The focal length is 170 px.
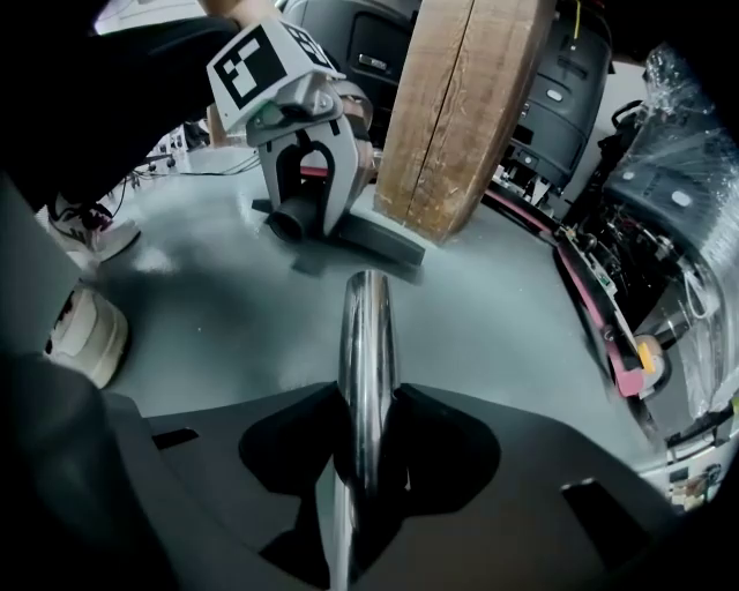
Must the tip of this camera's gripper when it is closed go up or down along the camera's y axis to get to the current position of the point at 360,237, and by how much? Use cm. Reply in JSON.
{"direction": "up", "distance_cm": 12.2}

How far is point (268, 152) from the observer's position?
12.8 cm

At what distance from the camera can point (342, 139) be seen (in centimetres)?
11.6

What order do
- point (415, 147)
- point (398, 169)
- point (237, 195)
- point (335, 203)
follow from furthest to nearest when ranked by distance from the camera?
point (237, 195) → point (398, 169) → point (415, 147) → point (335, 203)

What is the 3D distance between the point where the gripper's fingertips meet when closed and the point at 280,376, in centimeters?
6.9

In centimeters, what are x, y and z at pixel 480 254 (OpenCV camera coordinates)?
(21.9, -8.7, 31.1)

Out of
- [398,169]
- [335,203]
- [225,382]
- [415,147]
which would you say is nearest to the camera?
[225,382]

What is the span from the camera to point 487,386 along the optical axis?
14.8 cm

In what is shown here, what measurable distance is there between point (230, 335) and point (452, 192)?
32.3cm

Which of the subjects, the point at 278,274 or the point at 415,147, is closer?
the point at 278,274

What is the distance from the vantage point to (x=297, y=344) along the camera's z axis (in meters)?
0.143

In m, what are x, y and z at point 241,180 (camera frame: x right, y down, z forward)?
(-0.356, -0.322, 0.358)

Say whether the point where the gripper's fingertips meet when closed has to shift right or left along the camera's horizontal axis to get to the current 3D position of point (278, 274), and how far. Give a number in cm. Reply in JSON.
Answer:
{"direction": "left", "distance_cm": 10.1}

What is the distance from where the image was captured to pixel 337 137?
115mm

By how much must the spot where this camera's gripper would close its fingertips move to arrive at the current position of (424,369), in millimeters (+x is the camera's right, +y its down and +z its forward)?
(55, 14, 44)

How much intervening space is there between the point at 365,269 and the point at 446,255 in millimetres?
151

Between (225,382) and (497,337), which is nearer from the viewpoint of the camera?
(225,382)

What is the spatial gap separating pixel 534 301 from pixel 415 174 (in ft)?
1.020

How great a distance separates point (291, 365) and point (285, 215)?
5.34 inches

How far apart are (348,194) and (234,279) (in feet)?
0.515

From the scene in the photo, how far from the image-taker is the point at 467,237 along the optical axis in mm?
346

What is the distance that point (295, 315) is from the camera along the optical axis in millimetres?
159

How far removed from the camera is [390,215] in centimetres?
30.9

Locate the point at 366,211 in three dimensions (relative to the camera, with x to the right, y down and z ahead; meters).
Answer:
(-0.010, -0.168, 0.319)

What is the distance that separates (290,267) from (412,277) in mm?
155

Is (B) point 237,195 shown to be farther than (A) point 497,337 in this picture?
Yes

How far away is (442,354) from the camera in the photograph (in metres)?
0.163
